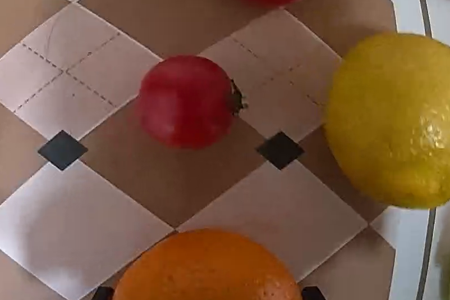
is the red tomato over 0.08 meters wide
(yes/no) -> no
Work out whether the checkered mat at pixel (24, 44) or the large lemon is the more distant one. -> checkered mat
